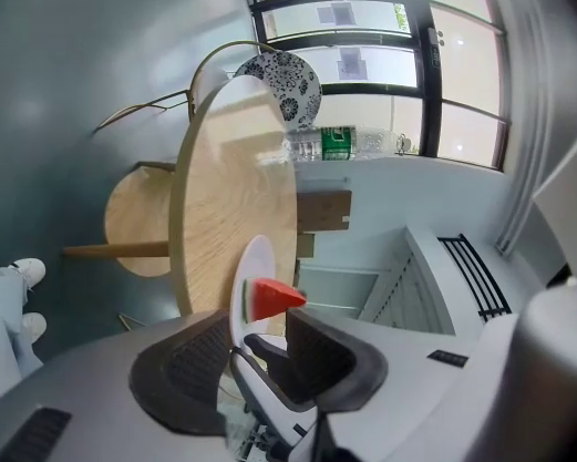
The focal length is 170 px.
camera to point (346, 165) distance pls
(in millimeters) 2351 millimeters
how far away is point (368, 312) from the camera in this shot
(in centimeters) 395.4 centimeters
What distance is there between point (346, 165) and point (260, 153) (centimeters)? 245.1 centimeters
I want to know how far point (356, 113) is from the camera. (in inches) 86.9 inches
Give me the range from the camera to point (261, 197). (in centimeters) 23.8 centimeters
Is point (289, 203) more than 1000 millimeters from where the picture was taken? no
